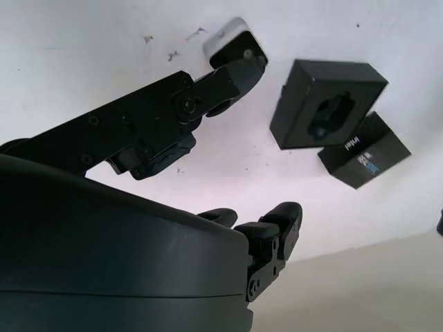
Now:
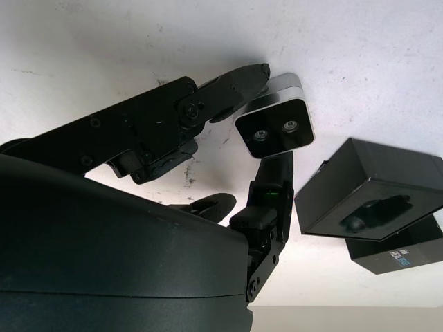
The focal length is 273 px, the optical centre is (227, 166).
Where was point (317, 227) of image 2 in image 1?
[291, 140]
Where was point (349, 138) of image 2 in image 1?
[295, 60]
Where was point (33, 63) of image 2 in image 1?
[51, 42]
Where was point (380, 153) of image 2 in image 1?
[320, 65]
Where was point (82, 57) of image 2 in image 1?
[87, 30]
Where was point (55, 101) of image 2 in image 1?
[70, 73]
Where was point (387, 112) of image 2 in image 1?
[315, 31]
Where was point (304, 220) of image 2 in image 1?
[280, 139]
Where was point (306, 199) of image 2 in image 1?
[278, 122]
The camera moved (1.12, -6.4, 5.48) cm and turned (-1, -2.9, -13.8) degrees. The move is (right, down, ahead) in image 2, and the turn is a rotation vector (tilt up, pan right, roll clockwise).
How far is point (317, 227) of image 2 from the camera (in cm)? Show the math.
Same point in image 1: (291, 140)
Lens distortion: small
With the camera's turn undone = (291, 140) rotated by (1, 2.9, 13.8) degrees = (311, 153)
Shift in y = 153 - 227 = -74 px
Pixels from centre = 153 - 166 = -13 px
Depth = (focal length * move down - pixels from centre * move ahead) / shift = (273 * (-6.4) - (-13) * 5.48) / (-74) = (-1747.2 - (-71.24)) / (-74) = -1675.96 / (-74) = 22.6 cm
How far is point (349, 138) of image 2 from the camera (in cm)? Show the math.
Same point in image 1: (295, 60)
Lens distortion: small
With the camera's turn undone = (295, 60) rotated by (1, 2.9, 13.8) degrees = (335, 74)
Shift in y = 74 - 138 = -64 px
Pixels from centre = 74 - 166 = -92 px
Depth = (focal length * move down - pixels from centre * move ahead) / shift = (273 * (-6.4) - (-92) * 5.48) / (-64) = (-1747.2 - (-504.16)) / (-64) = -1243.04 / (-64) = 19.4 cm
